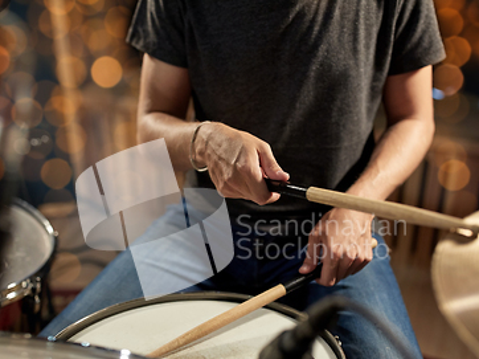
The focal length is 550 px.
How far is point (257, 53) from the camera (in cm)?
79.0
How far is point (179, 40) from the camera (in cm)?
85.5
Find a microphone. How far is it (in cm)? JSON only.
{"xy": [283, 357], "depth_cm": 46.4}
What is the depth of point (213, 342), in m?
0.698
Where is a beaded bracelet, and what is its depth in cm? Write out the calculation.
Position in the image: (192, 147)
Opposite edges: (195, 170), (203, 121)
Apparent size = sqrt((203 - 195)**2 + (170 - 121)**2) = 50 px
Actual size ~ 7.3 cm
Depth = focal length * actual size / apparent size = 550 * 7.3 / 50 = 80.3 cm
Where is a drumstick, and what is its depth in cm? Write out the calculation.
Position in the image: (237, 311)
Opposite edges: (147, 354), (375, 240)
Apparent size = sqrt((375 - 147)**2 + (354 - 240)**2) = 255 px
Actual size ~ 31.7 cm
Depth = focal length * actual size / apparent size = 550 * 31.7 / 255 = 68.4 cm
